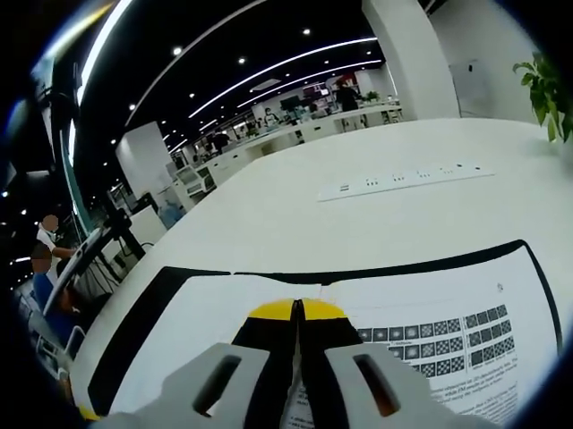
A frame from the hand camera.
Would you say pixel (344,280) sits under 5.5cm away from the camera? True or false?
False

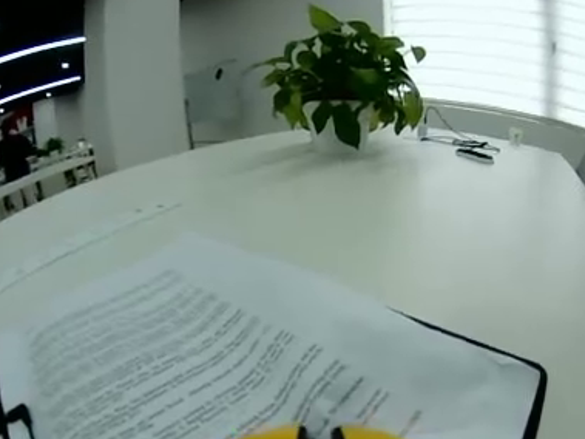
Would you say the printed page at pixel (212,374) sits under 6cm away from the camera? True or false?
False

